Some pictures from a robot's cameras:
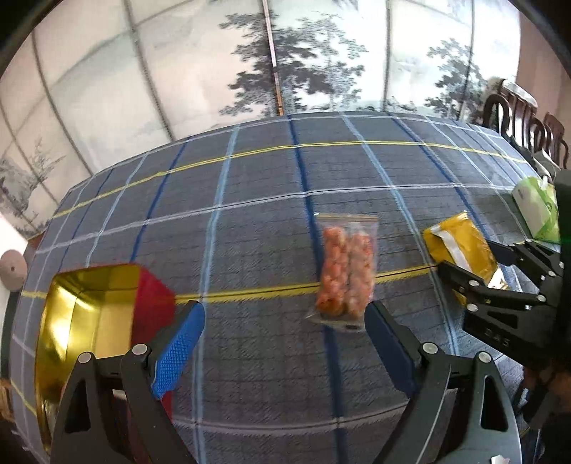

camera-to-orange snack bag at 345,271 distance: 6.1 inches
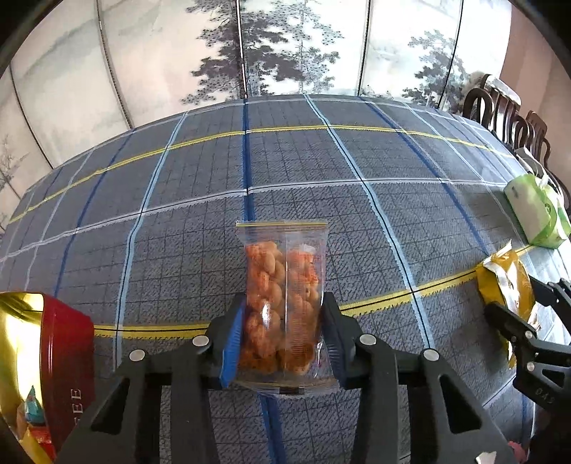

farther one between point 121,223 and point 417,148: Point 417,148
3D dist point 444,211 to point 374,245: 3.7 inches
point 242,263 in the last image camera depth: 5.6 inches
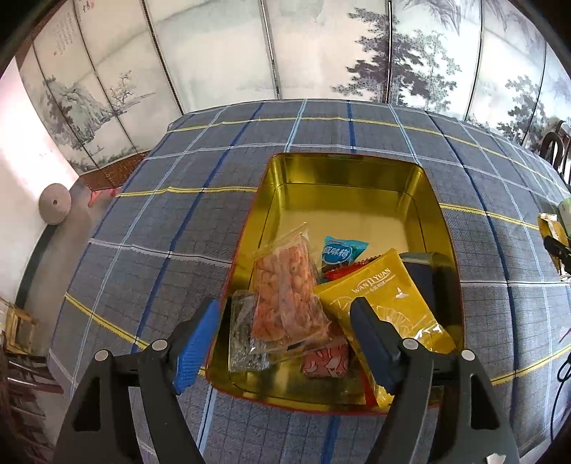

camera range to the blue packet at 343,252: 7.0 inches
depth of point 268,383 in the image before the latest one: 3.7 inches
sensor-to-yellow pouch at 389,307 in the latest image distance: 4.9 inches
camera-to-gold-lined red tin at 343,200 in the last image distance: 9.7 inches
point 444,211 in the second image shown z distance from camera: 6.6 inches
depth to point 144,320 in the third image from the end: 5.0 inches
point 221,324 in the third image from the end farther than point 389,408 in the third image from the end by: 2.1 inches
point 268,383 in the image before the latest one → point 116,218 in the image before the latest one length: 7.7 inches
